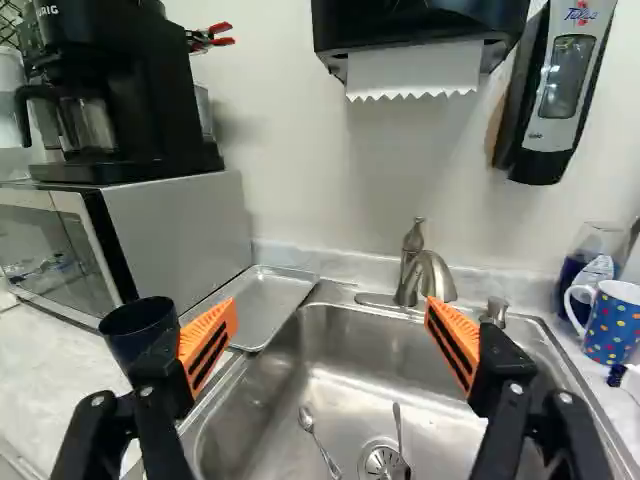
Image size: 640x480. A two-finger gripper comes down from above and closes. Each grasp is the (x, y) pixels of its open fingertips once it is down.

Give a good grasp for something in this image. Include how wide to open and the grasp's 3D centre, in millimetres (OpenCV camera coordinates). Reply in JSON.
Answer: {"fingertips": [[257, 324], [285, 333]], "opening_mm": 75, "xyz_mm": [-129, 177, 535]}

